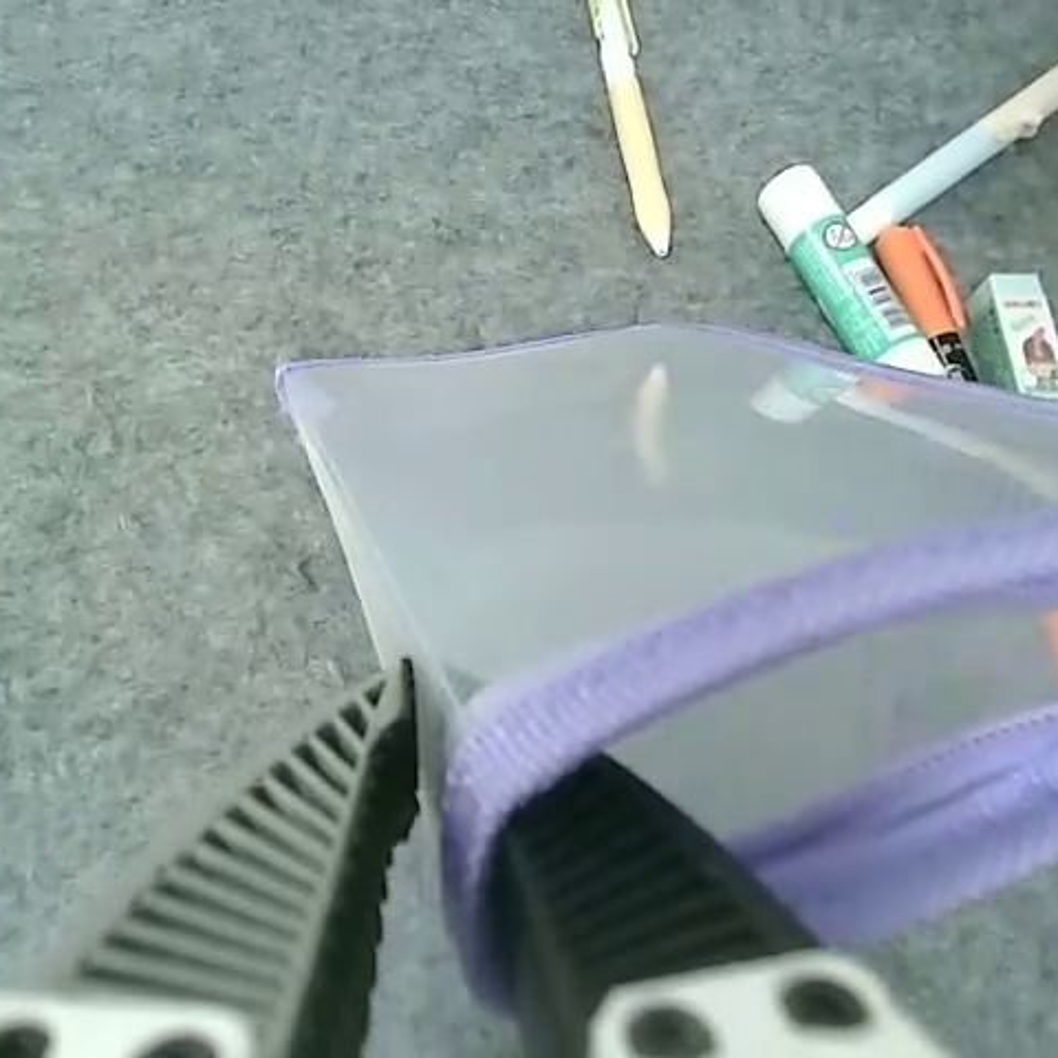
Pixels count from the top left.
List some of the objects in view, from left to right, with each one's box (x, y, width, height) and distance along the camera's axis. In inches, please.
1. yellow pen: [589, 0, 83, 258], 13.5 in
2. green glue stick: [754, 165, 192, 256], 11.6 in
3. orange marker: [873, 227, 103, 154], 12.1 in

